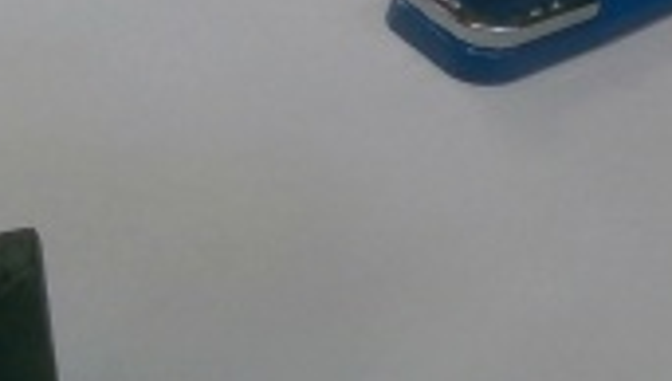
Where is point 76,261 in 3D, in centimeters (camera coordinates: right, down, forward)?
(-6.3, 1.7, 20.8)

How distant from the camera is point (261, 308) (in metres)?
0.196

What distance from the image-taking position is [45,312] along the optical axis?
0.300ft

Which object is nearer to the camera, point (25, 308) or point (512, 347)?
point (25, 308)

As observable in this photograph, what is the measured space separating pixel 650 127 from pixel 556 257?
0.064 m

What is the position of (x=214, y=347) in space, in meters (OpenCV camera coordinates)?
(-0.027, 0.035, 0.187)

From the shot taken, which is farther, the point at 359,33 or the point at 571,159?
the point at 359,33

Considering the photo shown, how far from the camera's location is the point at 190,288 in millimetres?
201

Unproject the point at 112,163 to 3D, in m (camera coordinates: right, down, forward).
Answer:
(-0.061, -0.007, 0.236)

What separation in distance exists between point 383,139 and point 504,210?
0.043 meters

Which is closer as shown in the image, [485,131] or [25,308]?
[25,308]

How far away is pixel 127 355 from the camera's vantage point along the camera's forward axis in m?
0.186

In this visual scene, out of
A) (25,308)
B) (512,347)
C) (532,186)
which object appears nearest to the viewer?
(25,308)

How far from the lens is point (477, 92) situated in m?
0.258

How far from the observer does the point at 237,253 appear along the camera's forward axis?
20.9 cm

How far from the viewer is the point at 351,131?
0.803 feet

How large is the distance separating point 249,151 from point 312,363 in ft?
0.249

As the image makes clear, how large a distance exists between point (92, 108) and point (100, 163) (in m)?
0.026

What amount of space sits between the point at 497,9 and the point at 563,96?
0.112 ft

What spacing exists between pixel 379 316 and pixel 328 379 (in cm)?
2.1

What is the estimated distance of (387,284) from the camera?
201 mm

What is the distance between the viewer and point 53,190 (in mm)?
228

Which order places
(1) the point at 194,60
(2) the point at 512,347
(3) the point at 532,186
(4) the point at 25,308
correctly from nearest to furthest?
(4) the point at 25,308 < (2) the point at 512,347 < (3) the point at 532,186 < (1) the point at 194,60
